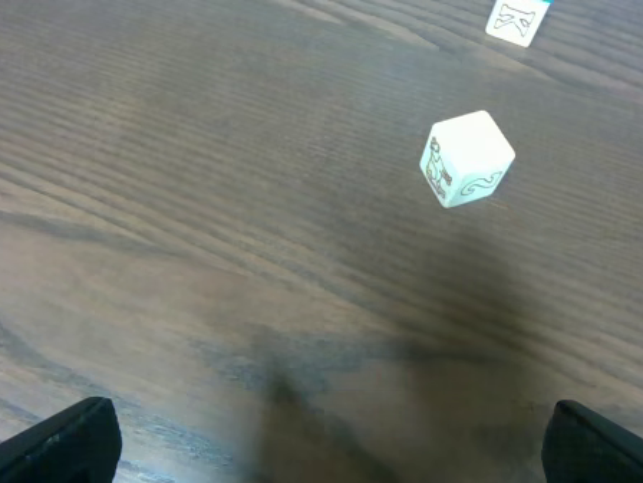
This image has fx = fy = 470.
Quick check: the white block @ (470, 155) wider than 0.06 m?
Answer:
nope
Estimate how far from the lens the white block @ (470, 155) is. Answer in m. A rough figure will do. Number only.
Answer:
0.21
